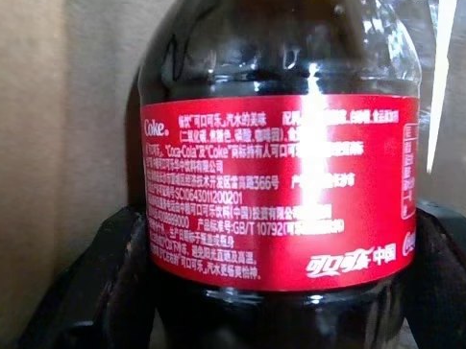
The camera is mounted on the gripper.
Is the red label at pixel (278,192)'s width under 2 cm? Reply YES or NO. NO
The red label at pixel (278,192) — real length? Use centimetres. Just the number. 5.2
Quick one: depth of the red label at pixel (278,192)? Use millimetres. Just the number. 61
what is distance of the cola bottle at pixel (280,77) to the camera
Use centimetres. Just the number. 6.1
